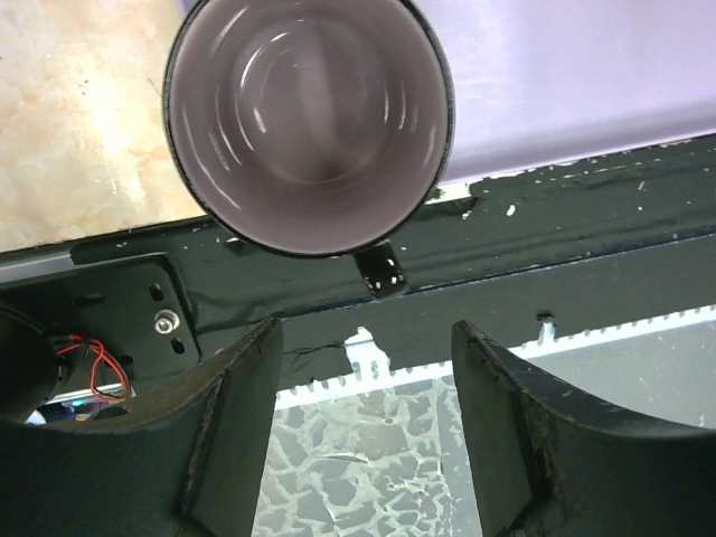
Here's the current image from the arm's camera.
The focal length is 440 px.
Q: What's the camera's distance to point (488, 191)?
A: 240 millimeters.
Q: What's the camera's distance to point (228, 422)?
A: 95 millimeters.
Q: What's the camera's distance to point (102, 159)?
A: 211 millimeters.
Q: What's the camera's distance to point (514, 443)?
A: 83 millimeters.
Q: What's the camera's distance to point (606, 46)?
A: 216 millimeters.
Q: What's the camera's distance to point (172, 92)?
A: 124 millimeters.
